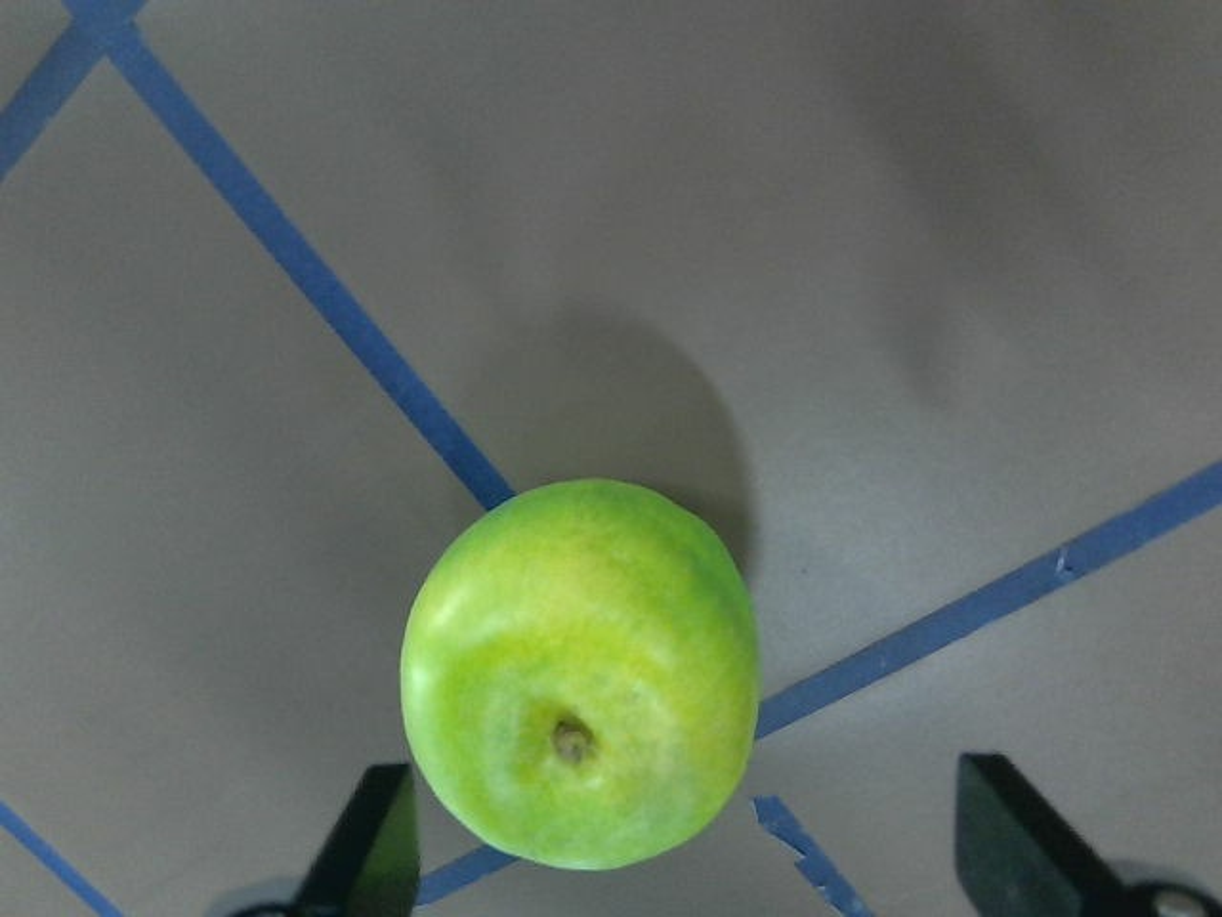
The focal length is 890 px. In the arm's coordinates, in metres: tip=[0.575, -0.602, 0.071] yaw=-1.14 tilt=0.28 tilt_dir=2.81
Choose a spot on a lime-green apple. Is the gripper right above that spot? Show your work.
Lime-green apple: pixel (579, 673)
Spot straight below the gripper: (687, 743)
Gap right in the image ≈ -0.020 m
Gap up in the image ≈ 0.015 m
Image right, in the arm's axes = (cos(yaw), sin(yaw)) = (cos(-1.14), sin(-1.14)) = (0.418, -0.909)
Image up, in the arm's axes = (-sin(yaw), cos(yaw)) = (0.909, 0.418)
Move = gap right * image right + gap up * image up = -0.020 * (0.418, -0.909) + 0.015 * (0.909, 0.418) = (0.005, 0.024) m
Target = tip + move = (0.575, -0.602) + (0.005, 0.024) = (0.580, -0.578) m
Distance to move = sqrt(0.005^2 + 0.024^2) = 0.025 m
Lined up (within 0.02 m)? 0.025 >= 0.02, so no
